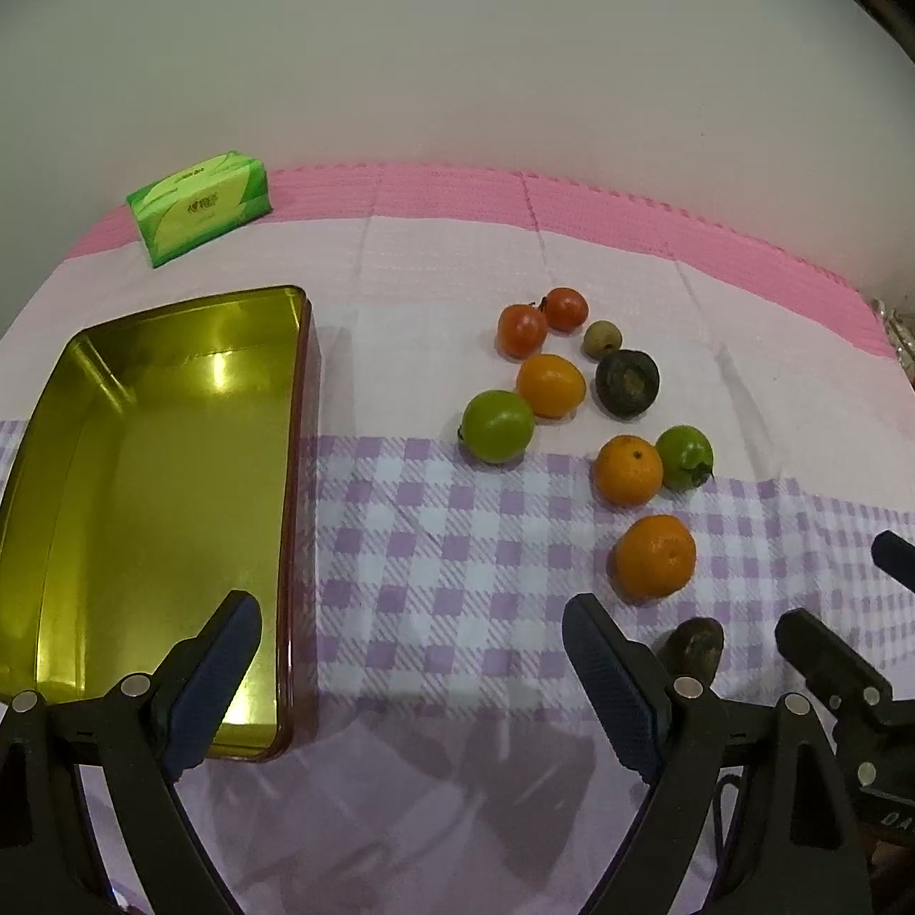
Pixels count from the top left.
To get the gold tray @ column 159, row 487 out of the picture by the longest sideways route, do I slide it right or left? right
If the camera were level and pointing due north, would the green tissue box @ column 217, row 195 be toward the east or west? west
